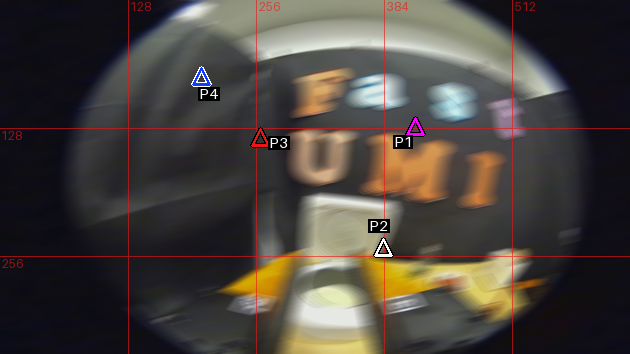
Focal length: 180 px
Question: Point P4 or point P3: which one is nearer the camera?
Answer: point P4

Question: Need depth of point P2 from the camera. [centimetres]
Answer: 77.5cm

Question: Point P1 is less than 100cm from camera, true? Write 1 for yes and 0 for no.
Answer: 1

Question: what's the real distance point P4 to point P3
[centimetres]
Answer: 58.0cm

